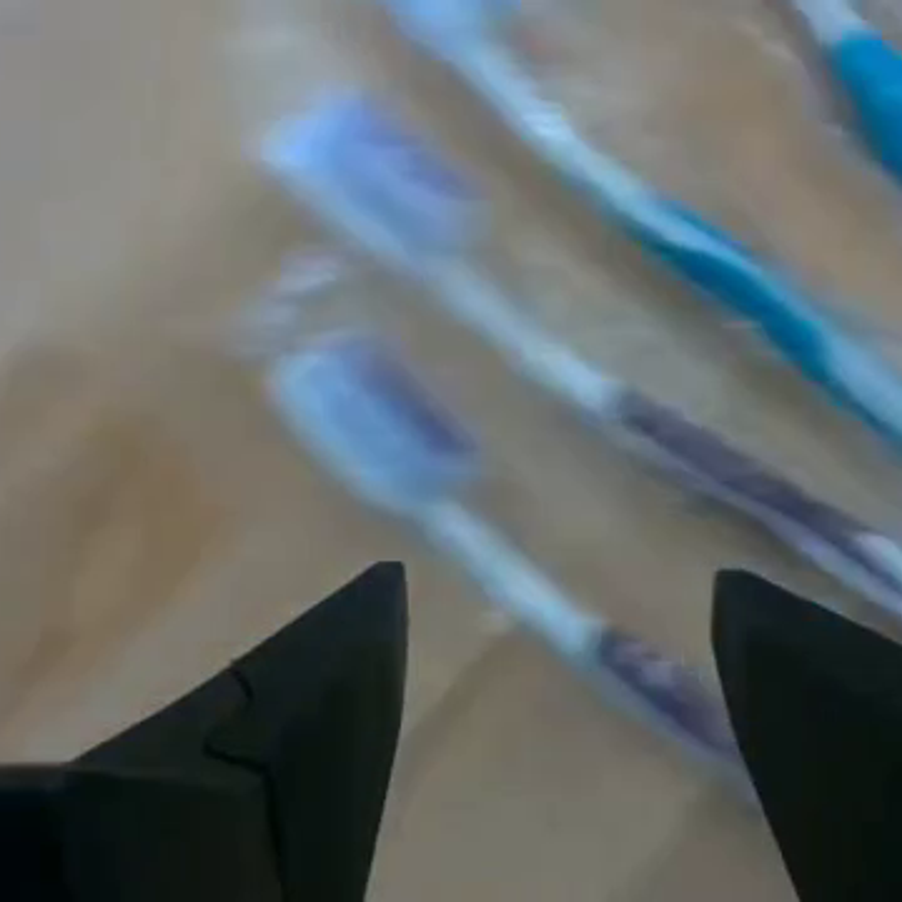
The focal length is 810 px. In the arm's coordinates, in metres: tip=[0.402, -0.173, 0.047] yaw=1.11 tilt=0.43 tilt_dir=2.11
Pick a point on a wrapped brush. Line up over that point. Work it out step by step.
Wrapped brush: at (459, 542)
Where the gripper would land: (444, 541)
Error right in the picture ≈ 0.004 m
Error up in the picture ≈ 0.000 m
Picture right, in the arm's axes = (cos(yaw), sin(yaw)) = (cos(1.11), sin(1.11)) = (0.445, 0.896)
Picture up, in the arm's axes = (-sin(yaw), cos(yaw)) = (-0.896, 0.445)
Move = error right * picture right + error up * picture up = 0.004 * (0.445, 0.896) + 0.000 * (-0.896, 0.445) = (0.002, 0.004) m
Goal = tip + move = (0.402, -0.173) + (0.002, 0.004) = (0.404, -0.169) m
Length of the move = sqrt(0.002^2 + 0.004^2) = 0.004 m
Already lined up (within 0.02 m)? 0.004 < 0.02, so yes
